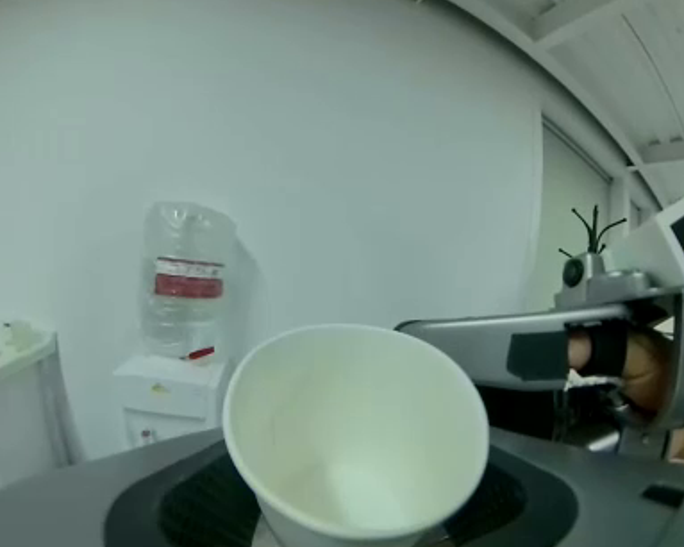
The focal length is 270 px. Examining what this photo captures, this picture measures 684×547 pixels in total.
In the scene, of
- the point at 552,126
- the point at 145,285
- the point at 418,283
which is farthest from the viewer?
the point at 552,126

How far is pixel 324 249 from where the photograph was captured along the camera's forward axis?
1.022 m

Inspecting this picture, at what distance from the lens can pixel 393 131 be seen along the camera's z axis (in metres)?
1.096

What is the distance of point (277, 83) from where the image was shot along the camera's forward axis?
3.099 feet

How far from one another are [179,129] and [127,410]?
3.079 ft

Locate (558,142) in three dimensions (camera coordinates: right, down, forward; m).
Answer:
(1.565, -0.997, 1.578)

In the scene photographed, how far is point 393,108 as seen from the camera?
3.588 ft

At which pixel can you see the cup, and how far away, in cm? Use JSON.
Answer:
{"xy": [356, 433], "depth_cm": 8.4}

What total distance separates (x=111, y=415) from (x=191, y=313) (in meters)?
0.661

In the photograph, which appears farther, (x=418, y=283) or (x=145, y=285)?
(x=418, y=283)

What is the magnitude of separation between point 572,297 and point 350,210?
955 millimetres

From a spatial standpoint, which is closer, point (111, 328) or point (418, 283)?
point (111, 328)

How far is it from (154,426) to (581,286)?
0.920m

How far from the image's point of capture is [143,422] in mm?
589

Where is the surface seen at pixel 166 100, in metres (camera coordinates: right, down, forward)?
(-0.645, -0.655, 0.824)

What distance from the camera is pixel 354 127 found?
1.044 meters

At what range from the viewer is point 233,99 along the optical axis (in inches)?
35.39

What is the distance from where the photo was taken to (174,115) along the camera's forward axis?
2.746 feet
